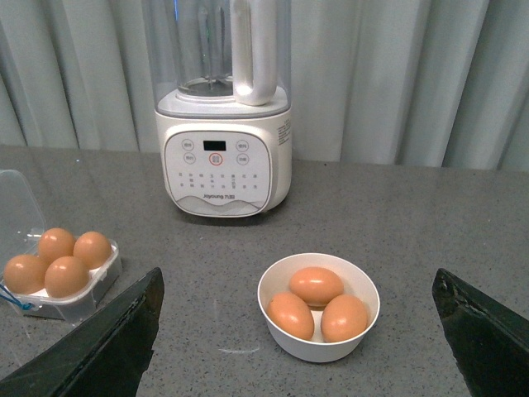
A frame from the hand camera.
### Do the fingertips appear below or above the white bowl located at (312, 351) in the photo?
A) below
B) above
B

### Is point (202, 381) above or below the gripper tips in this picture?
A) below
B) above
A

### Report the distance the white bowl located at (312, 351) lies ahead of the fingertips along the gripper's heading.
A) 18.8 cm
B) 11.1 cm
B

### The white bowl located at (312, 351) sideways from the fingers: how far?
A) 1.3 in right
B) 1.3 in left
A

